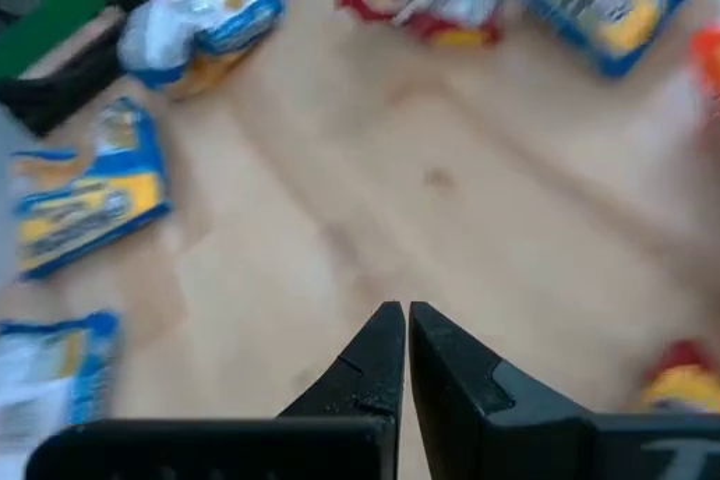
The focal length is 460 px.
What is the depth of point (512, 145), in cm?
24.8
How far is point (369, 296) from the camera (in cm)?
23.9
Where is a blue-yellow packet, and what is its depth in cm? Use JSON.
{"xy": [98, 196], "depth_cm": 32.5}
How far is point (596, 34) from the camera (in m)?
0.228
